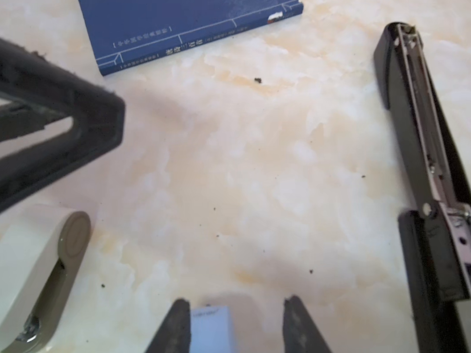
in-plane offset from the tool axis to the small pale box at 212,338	Left 1 centimetre, then down 4 centimetres.
